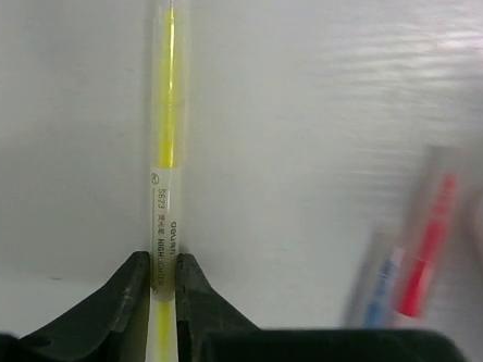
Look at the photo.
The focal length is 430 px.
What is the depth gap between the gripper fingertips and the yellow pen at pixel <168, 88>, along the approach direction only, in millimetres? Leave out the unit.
31

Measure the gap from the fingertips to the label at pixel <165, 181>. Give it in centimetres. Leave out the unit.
2.9

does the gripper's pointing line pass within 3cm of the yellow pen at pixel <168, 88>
No

